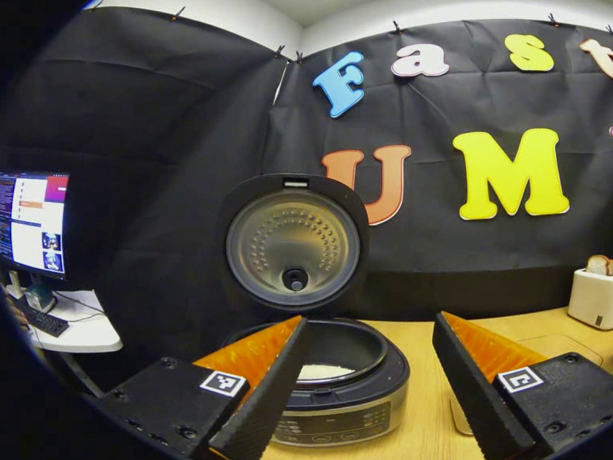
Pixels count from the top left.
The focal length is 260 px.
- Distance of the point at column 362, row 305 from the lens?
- I'd estimate 75.7 centimeters.
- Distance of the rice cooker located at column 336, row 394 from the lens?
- I'd estimate 18.5 centimeters.
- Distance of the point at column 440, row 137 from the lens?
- I'd estimate 63.1 centimeters.
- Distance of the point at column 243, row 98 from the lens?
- I'd estimate 94.0 centimeters.
